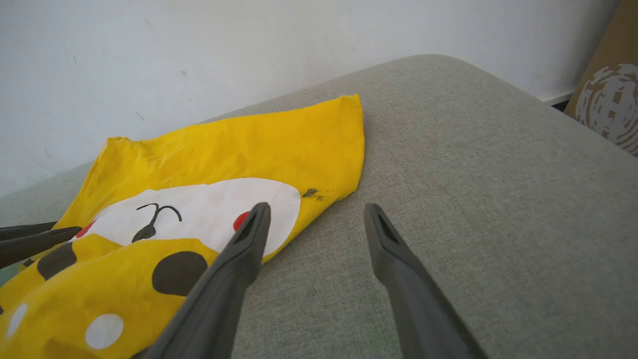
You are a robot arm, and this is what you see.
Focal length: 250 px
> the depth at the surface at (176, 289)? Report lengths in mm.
142 mm
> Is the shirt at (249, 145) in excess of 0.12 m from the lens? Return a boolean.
true
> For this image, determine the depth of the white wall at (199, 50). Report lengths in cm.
42.5 cm
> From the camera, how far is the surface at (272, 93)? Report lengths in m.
0.507 m
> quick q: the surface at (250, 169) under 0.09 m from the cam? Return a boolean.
false
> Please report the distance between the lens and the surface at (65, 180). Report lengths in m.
0.350 m
